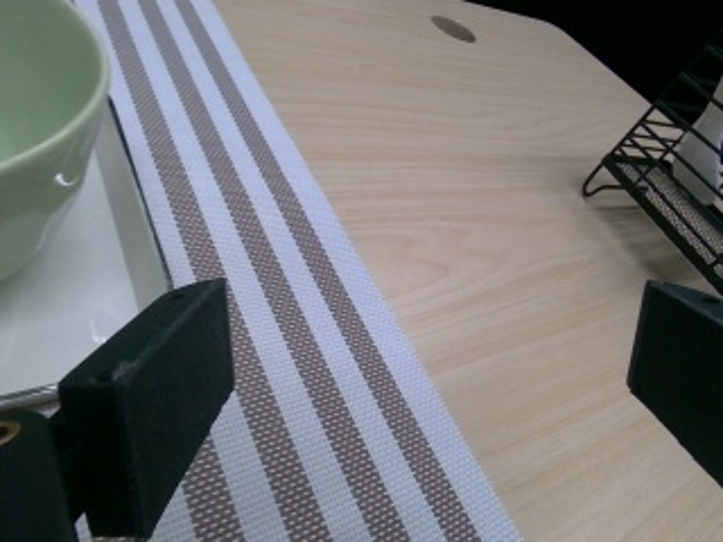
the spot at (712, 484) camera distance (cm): 20.3
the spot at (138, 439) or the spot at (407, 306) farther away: spot at (407, 306)
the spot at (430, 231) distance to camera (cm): 25.3
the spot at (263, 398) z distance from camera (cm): 16.3
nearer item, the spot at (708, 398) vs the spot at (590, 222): spot at (708, 398)
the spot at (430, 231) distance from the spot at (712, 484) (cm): 17.0
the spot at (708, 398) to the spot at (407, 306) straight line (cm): 14.2
